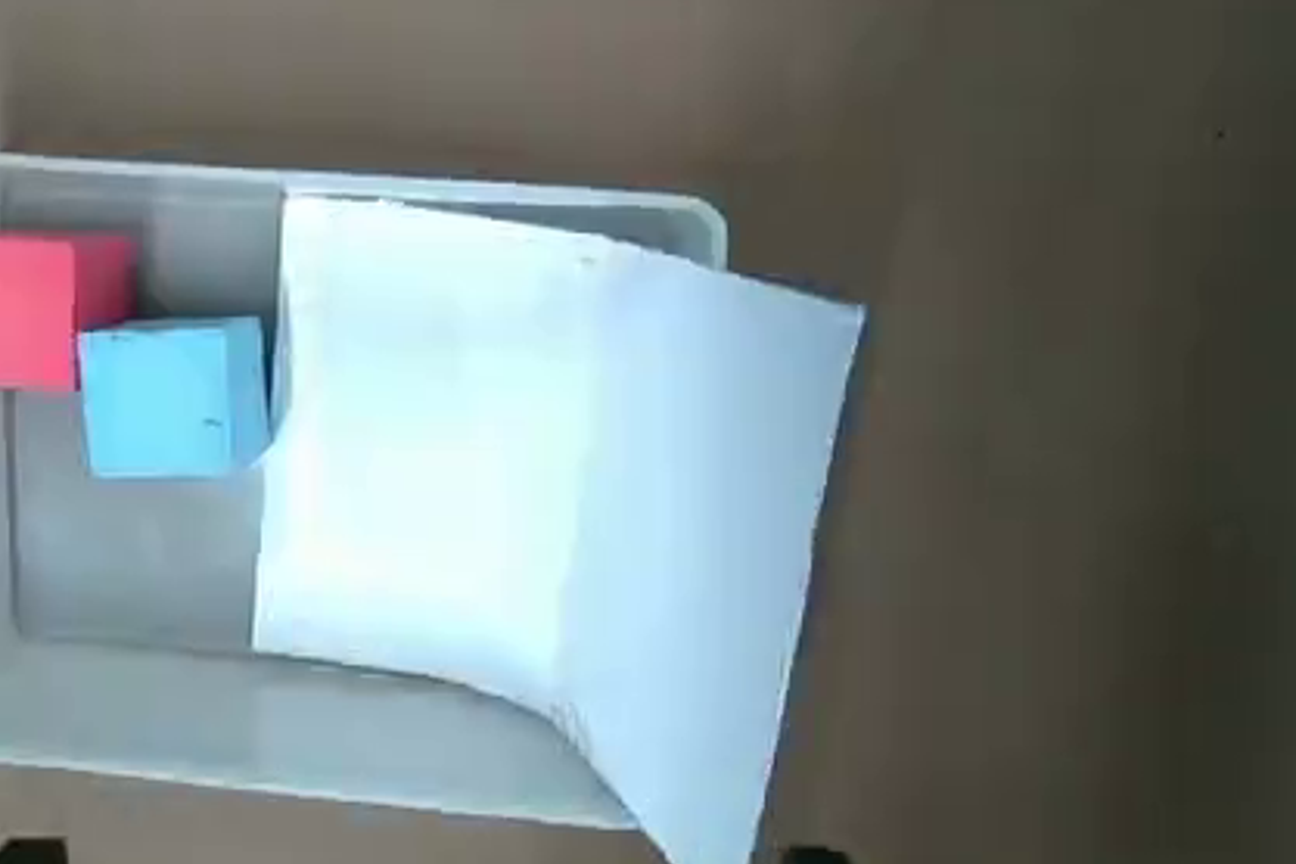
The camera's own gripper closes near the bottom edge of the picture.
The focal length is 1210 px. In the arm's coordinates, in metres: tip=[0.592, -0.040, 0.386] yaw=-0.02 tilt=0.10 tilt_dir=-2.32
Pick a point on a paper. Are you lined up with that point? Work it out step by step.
Paper: pixel (548, 461)
Going straight down, the gripper lands at: (553, 407)
Offset right in the image ≈ -0.003 m
Offset up in the image ≈ -0.024 m
Image right, in the arm's axes = (cos(yaw), sin(yaw)) = (cos(-0.02), sin(-0.02)) = (1.000, -0.020)
Image up, in the arm's axes = (-sin(yaw), cos(yaw)) = (0.020, 1.000)
Move = offset right × image right + offset up × image up = -0.003 × (1.000, -0.020) + (-0.024) × (0.020, 1.000) = (-0.003, -0.024) m
New position = tip + move = (0.592, -0.040) + (-0.003, -0.024) = (0.589, -0.064) m
Distance to move = √((-0.003)² + (-0.024)²) = 0.024 m
Lined up (within 0.02 m)? 0.024 ≥ 0.02, so no
